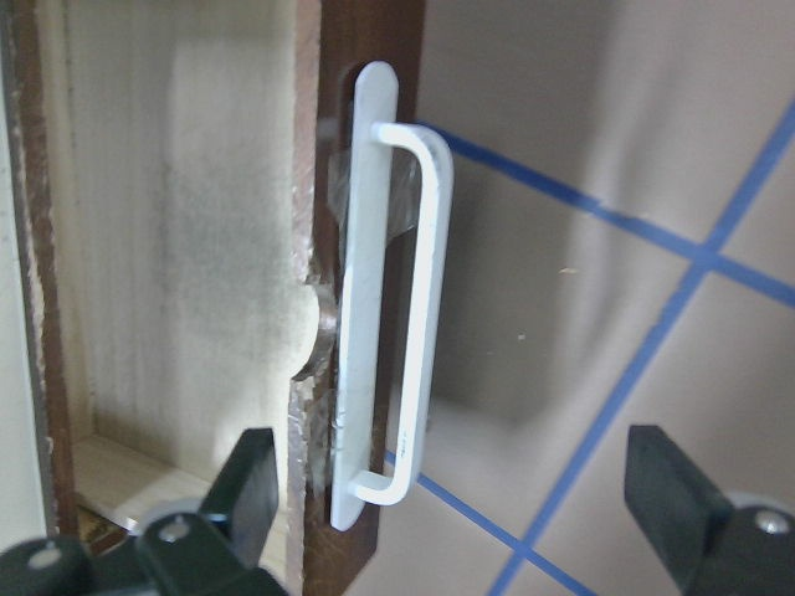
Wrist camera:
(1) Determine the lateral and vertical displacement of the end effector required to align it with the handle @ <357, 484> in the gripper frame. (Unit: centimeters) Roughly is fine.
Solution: Left by 4 cm, down by 7 cm.
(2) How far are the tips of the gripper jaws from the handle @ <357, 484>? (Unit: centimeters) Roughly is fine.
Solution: ~12 cm.
